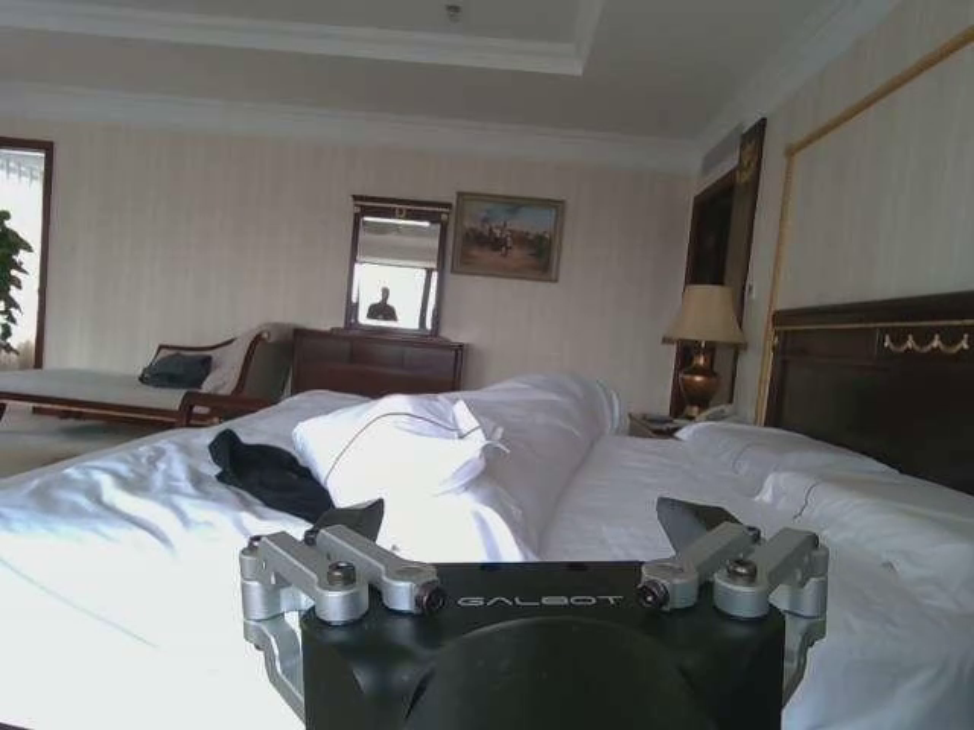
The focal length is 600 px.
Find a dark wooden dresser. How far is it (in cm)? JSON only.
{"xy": [343, 361], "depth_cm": 406.5}
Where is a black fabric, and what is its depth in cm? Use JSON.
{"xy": [171, 371], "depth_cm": 400.0}
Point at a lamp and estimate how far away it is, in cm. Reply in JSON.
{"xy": [705, 320], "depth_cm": 307.8}
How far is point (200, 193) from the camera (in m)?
4.51
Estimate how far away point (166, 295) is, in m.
4.56
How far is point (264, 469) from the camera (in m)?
1.14
